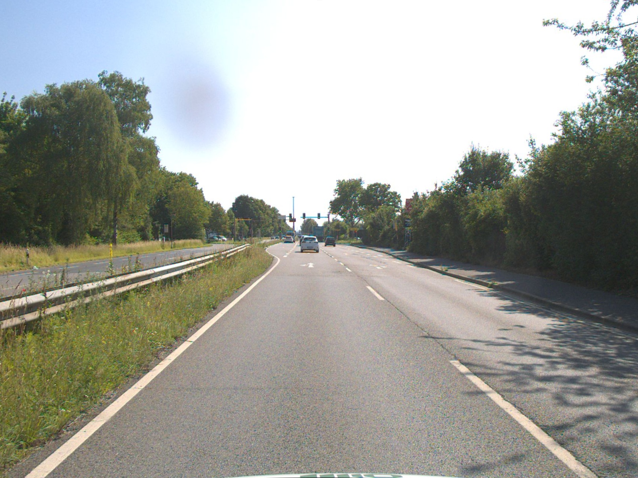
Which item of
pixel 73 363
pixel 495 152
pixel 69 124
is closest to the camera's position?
pixel 73 363

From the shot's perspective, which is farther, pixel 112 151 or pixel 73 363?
pixel 112 151

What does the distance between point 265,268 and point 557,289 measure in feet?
49.3

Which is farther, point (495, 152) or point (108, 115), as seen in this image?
point (108, 115)

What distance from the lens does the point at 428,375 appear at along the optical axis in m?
7.25

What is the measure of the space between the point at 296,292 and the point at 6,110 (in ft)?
206

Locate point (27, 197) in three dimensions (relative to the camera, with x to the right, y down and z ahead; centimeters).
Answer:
(-2468, -336, 5443)

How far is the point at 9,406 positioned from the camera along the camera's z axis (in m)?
4.68

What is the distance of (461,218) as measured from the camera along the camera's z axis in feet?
118

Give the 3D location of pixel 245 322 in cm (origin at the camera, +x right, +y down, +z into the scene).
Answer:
(-131, 143, 1152)

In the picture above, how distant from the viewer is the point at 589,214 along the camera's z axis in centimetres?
1905

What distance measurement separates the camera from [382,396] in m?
6.22

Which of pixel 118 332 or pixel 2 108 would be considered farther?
pixel 2 108

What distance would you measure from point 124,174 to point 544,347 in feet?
173

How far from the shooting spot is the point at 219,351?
8631 mm

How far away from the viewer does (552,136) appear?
19.2m

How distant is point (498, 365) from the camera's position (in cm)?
782

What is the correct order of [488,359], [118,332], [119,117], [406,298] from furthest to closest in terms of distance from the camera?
[119,117], [406,298], [488,359], [118,332]

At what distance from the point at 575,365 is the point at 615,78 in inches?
386

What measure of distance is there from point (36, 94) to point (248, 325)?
48847 mm

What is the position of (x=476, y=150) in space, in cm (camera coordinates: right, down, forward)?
(997, -534, 4070)

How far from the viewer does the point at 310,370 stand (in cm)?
748

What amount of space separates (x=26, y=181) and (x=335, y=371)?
52911 millimetres
